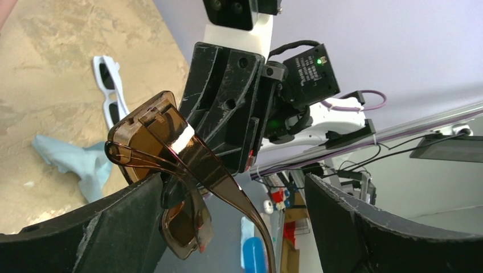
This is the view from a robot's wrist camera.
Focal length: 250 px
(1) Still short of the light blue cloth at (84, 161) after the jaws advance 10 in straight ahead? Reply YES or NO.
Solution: NO.
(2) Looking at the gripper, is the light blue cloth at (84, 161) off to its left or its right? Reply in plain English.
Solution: Left, no doubt.
